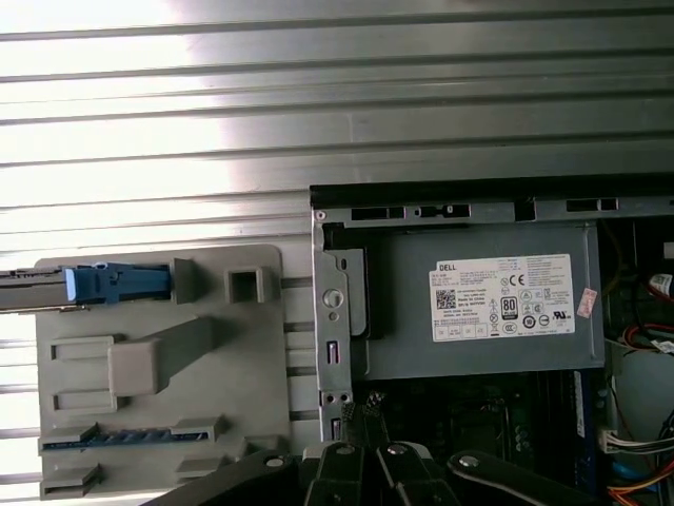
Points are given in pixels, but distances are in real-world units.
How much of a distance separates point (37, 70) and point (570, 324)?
1.562 feet

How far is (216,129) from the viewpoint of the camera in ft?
1.243

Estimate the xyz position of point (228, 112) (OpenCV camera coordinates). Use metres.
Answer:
(-0.100, -0.133, 0.379)

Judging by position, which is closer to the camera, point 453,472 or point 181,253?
point 453,472

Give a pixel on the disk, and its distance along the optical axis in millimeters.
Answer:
(106, 283), 238 millimeters

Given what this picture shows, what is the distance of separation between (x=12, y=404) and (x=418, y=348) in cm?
37.4

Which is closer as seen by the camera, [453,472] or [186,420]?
[453,472]

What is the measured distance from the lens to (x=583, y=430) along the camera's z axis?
0.337 m

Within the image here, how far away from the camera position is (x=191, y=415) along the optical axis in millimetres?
364

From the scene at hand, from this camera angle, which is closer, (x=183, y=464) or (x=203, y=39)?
(x=183, y=464)

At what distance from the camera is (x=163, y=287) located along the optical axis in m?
0.323

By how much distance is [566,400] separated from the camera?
0.349 metres

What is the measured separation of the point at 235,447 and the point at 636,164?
447mm

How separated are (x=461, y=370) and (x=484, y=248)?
2.59 inches

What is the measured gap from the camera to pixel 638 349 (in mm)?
344

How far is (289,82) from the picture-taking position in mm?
381

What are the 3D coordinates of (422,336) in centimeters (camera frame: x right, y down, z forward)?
(4.5, 4.2, 21.9)

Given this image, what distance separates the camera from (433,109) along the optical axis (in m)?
0.383
